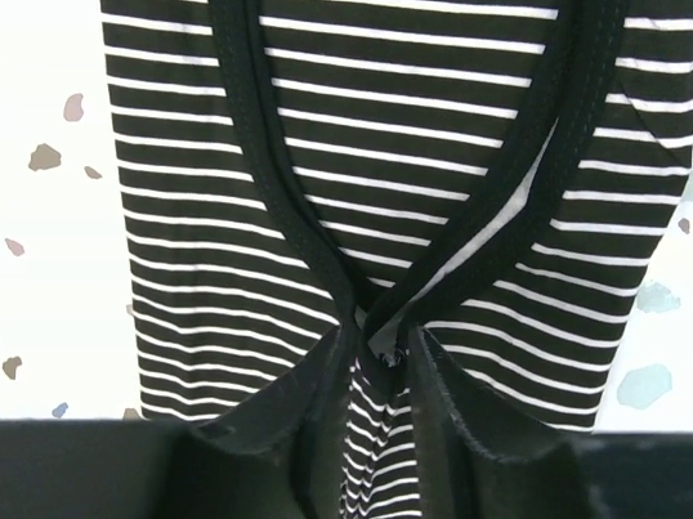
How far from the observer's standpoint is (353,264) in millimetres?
186

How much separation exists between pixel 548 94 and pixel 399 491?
166 mm

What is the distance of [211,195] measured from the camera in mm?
195

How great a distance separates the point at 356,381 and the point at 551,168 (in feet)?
0.34

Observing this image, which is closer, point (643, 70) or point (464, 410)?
point (464, 410)

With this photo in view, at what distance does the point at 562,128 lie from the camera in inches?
5.77

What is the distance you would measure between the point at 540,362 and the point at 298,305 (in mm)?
94

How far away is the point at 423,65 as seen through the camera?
0.16 metres

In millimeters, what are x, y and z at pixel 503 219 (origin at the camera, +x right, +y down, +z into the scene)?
(51, -13, 163)

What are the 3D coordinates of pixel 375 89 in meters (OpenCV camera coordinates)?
(0.009, -0.054, 0.163)

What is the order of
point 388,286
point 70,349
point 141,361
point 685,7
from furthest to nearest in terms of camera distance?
point 70,349, point 141,361, point 388,286, point 685,7

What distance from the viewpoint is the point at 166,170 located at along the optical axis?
0.19m

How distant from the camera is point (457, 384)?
0.10m

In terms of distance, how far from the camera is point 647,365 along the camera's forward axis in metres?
0.17

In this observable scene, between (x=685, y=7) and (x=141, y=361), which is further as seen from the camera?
(x=141, y=361)

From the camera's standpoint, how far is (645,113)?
140 mm

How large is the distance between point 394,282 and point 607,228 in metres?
0.07

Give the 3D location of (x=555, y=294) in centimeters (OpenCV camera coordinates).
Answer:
(7.0, 1.2, 16.5)

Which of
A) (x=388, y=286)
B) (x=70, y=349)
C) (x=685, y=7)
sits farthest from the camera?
(x=70, y=349)

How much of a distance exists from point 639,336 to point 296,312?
126 millimetres

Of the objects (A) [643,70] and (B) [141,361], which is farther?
(B) [141,361]

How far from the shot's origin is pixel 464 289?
17.2 centimetres

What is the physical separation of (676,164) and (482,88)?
2.42 inches
